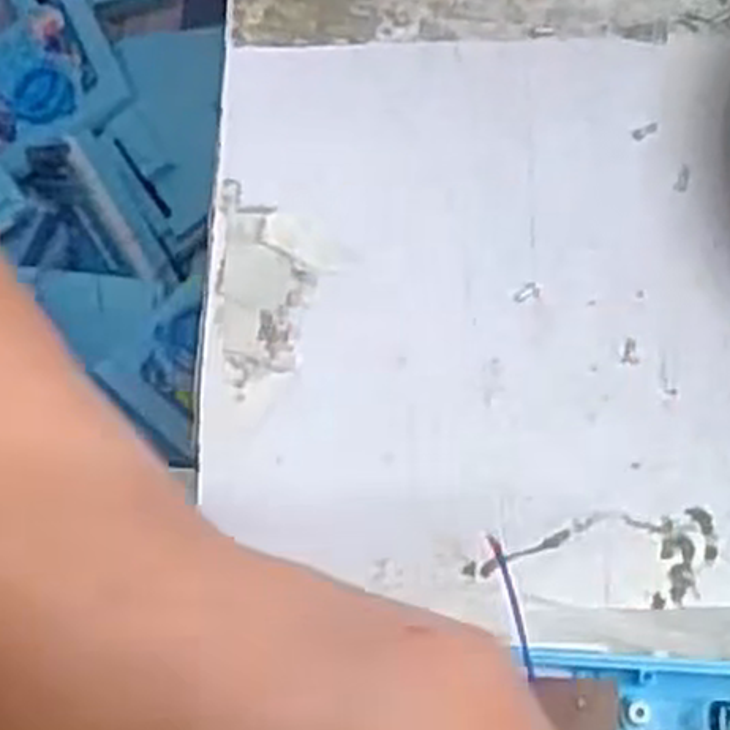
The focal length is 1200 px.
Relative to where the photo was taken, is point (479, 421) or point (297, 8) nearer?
point (479, 421)

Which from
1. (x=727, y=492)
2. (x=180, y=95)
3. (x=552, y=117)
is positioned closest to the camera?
(x=727, y=492)

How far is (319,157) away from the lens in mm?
336

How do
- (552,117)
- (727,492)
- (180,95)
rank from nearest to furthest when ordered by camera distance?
(727,492) → (552,117) → (180,95)

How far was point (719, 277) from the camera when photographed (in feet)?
1.027

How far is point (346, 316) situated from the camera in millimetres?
320

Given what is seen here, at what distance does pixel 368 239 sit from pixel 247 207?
0.034 meters

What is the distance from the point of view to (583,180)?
0.329 m

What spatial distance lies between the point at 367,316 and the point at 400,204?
33 mm

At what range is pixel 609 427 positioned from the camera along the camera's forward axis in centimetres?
30.3

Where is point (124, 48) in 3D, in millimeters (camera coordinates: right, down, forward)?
(-194, -260, 1049)

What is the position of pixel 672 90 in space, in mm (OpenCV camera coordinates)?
(86, -77, 334)

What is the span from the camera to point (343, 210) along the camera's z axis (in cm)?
33.0

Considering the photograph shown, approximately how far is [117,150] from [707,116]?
715mm

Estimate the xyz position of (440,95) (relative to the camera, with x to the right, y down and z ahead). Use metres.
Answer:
(0.022, -0.075, 0.341)

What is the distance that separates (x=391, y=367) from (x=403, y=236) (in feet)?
0.121

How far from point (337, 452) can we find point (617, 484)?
0.233 ft

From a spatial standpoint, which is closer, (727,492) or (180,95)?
(727,492)

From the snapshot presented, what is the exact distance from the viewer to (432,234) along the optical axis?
326 mm

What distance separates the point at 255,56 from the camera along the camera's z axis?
0.350 m

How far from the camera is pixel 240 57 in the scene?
0.350 metres

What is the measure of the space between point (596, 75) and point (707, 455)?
4.53 inches
